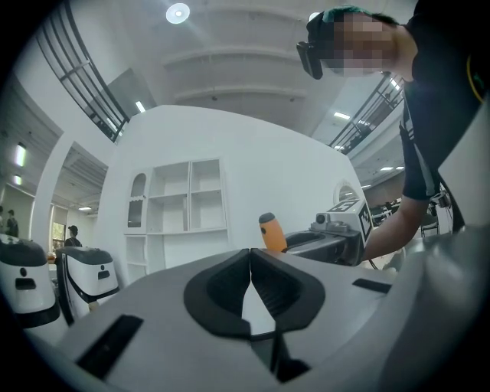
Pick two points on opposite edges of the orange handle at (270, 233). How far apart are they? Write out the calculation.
Physical size ≈ 2.5 cm
Endpoints: (262, 236), (281, 229)
Apparent size = sqrt((281 - 262)^2 + (236 - 229)^2) = 20 px
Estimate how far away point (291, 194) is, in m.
1.259
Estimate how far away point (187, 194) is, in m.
0.905
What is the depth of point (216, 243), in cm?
101.4
